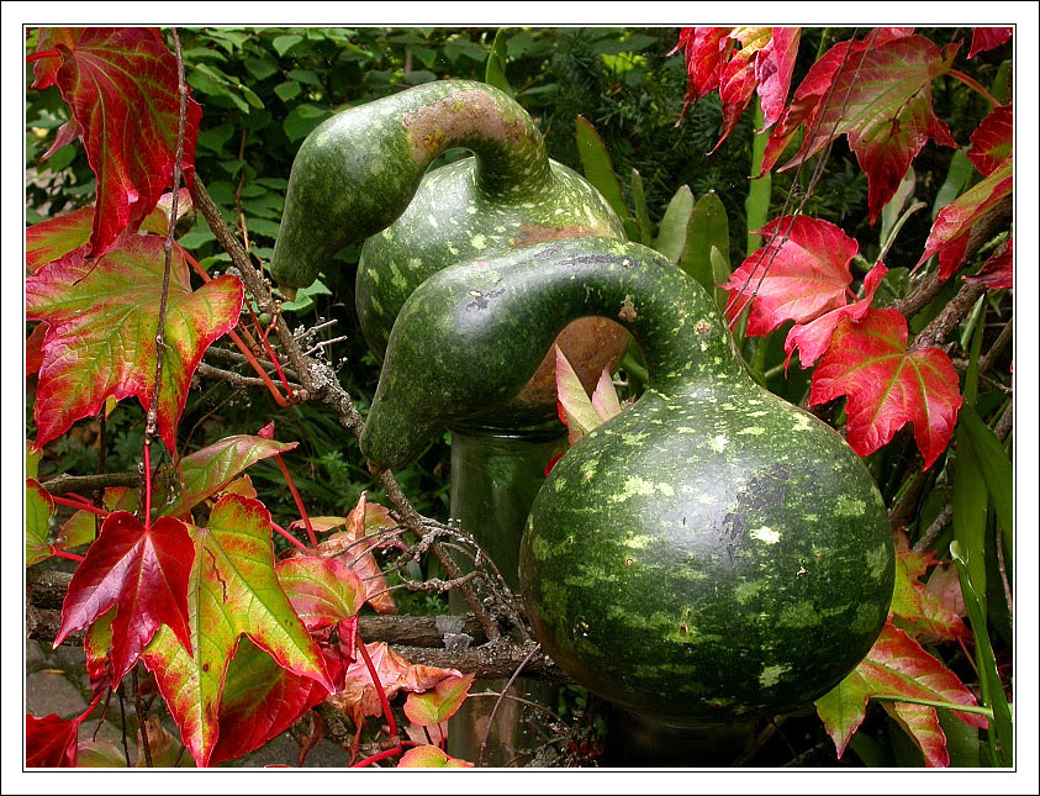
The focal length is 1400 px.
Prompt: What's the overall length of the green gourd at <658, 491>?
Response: 23 cm

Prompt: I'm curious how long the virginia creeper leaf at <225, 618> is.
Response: 11 cm

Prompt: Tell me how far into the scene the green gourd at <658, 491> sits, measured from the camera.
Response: 56 cm

